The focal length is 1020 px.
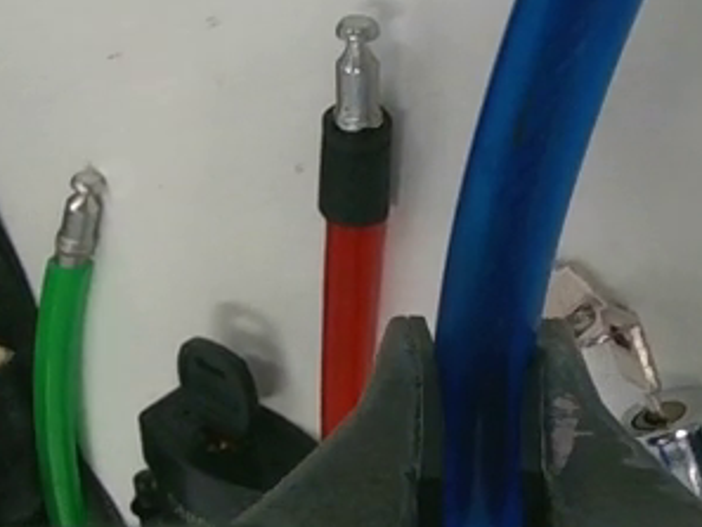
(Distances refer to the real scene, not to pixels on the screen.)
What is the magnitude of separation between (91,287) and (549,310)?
17.7 centimetres

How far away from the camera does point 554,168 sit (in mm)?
106

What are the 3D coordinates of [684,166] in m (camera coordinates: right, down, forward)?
(0.064, -0.019, 0.190)

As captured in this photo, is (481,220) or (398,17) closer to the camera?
(481,220)

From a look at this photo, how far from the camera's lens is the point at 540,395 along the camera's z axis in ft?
0.354

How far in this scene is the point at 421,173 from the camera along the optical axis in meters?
0.234

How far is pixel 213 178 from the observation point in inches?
11.20

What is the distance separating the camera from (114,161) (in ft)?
1.022

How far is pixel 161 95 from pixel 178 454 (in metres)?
0.098

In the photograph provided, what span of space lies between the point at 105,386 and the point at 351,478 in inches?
11.27

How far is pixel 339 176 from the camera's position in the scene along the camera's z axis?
9.16 inches

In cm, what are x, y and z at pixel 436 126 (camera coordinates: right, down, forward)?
(1.9, -3.1, 22.6)

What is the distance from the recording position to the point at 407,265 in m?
0.248

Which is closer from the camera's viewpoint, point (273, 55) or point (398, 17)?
point (398, 17)

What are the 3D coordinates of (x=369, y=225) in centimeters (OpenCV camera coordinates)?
(0.5, -0.9, 24.3)

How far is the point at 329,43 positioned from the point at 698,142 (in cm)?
9.2

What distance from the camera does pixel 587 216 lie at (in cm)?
20.8

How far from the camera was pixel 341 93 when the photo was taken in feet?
0.734

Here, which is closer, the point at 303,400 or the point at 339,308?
the point at 339,308

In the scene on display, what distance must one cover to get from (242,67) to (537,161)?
0.547 ft

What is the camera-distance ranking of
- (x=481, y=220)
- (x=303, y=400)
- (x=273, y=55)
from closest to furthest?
(x=481, y=220) → (x=273, y=55) → (x=303, y=400)

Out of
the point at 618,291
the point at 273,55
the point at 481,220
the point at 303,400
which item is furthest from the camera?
the point at 303,400

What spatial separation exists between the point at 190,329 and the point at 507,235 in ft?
0.717
